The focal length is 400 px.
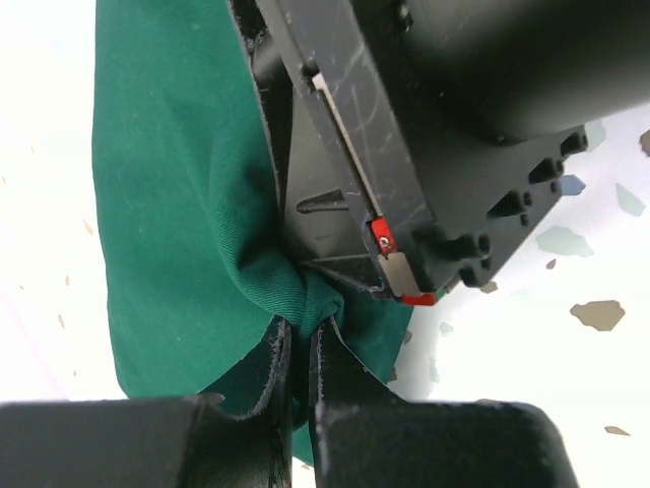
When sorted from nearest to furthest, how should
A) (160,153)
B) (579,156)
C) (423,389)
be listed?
(579,156) → (160,153) → (423,389)

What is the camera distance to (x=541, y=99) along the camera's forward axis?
56 millimetres

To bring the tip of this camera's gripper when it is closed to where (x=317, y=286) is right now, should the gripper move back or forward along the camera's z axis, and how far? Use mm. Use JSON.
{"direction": "back", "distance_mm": 22}

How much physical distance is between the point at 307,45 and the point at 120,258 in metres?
0.200

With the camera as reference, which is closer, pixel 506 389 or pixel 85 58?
pixel 506 389

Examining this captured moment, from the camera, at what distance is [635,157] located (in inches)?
6.07

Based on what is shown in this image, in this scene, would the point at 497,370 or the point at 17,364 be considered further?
the point at 17,364

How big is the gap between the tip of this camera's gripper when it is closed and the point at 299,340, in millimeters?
34

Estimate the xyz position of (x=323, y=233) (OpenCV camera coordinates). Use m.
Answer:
(-0.002, -0.004, 0.119)

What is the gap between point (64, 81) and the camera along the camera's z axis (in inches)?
12.81

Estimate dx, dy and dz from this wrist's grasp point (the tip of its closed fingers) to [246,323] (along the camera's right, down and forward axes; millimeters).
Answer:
(-29, 9, 24)

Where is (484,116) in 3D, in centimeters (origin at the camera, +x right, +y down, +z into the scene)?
(2.5, -2.1, 6.3)

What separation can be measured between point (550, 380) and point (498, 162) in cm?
15.7

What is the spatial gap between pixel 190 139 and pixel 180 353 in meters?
0.109

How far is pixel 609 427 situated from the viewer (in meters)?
0.180

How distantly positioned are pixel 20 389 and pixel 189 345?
0.419 metres

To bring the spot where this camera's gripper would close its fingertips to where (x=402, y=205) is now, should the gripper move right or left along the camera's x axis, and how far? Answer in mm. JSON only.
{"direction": "right", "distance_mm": 20}

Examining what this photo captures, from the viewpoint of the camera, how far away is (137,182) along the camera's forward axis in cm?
20.1

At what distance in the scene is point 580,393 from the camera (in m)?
0.183

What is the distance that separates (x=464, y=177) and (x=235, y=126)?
0.347 feet

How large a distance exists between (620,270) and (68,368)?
51.3cm

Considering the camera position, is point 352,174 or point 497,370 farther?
point 497,370

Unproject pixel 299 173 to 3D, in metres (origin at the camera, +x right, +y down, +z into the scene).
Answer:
(-0.009, -0.021, 0.115)

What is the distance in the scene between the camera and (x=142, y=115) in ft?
0.626

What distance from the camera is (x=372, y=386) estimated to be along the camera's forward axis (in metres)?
0.079

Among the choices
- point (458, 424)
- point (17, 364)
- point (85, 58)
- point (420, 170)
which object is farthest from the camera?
point (17, 364)

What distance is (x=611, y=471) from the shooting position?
0.602 feet
